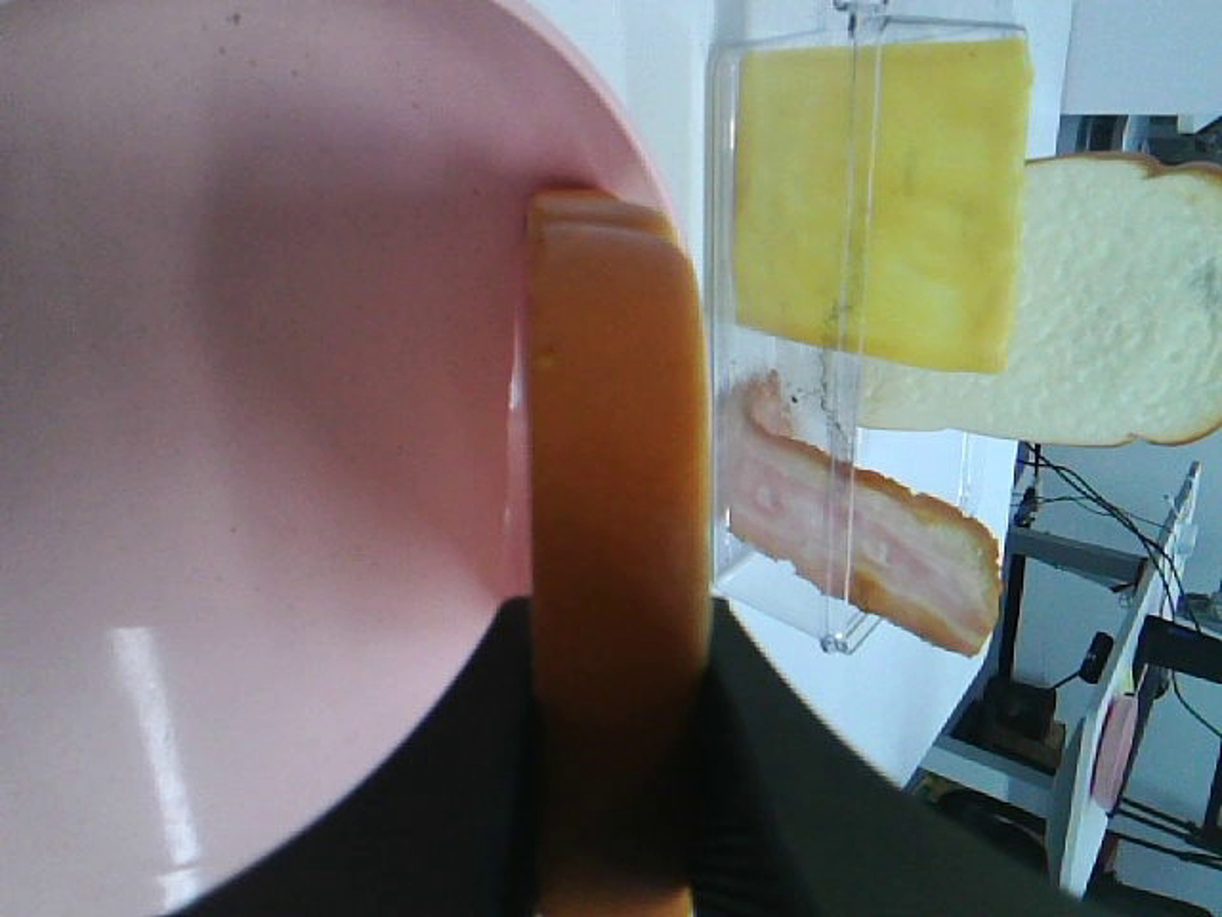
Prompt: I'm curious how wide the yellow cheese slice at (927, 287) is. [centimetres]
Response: 7.9 centimeters.

